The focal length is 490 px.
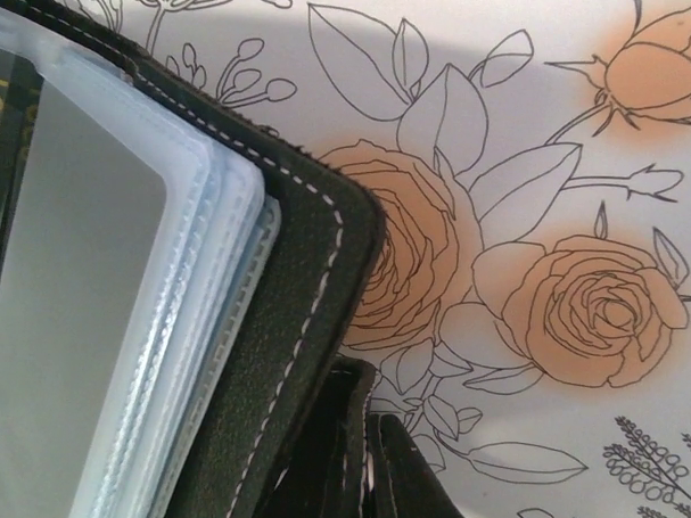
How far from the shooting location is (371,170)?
3.49 inches

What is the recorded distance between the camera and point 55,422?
0.083 m

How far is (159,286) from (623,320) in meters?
0.073

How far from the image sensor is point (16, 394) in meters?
0.094

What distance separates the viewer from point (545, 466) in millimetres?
88

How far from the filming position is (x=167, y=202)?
0.204 ft

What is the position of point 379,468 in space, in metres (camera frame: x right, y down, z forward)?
(0.005, 0.030, 0.070)

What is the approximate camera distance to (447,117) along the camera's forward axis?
0.083 metres

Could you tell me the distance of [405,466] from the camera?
69 millimetres

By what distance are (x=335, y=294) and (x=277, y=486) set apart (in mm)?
29

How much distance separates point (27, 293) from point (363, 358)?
0.210ft

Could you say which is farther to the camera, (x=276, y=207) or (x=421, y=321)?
(x=421, y=321)

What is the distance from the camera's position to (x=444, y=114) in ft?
0.274

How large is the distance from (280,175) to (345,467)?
0.141ft

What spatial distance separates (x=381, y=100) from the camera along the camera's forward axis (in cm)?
8.6

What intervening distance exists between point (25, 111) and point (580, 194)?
10.6 centimetres

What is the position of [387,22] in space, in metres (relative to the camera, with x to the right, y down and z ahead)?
(0.007, -0.041, 0.084)

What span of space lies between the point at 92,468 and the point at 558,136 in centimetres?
9.0

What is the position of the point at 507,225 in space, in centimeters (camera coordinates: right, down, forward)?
(2.8, -0.6, 8.3)
